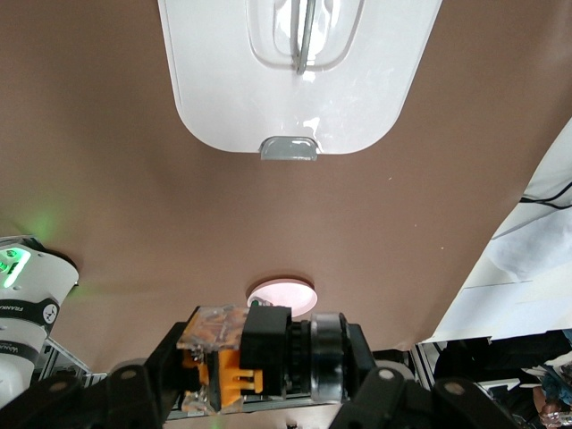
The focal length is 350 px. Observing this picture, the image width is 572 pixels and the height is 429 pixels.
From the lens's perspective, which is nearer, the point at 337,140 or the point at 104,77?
the point at 337,140

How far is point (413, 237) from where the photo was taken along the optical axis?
0.780 m

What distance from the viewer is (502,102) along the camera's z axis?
0.541m

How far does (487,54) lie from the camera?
482 millimetres

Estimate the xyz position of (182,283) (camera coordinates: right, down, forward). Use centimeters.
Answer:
(-25.5, 15.7, 83.0)

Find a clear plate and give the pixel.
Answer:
[234, 343]

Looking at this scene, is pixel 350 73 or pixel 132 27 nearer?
pixel 350 73

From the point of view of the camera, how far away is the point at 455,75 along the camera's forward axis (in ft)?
1.644

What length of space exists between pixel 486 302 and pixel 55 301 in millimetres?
1155

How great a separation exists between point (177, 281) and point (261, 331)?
74.1cm

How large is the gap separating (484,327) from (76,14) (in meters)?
1.407

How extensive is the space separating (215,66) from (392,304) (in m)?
0.876

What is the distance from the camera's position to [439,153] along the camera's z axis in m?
0.606

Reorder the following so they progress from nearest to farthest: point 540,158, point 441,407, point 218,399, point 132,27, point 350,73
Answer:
point 441,407 < point 218,399 < point 350,73 < point 132,27 < point 540,158

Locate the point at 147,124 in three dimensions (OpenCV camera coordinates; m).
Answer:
(-0.211, -0.139, 0.512)

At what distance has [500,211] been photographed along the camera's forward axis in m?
0.740

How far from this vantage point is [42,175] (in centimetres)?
56.1

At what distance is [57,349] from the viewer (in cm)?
102.0
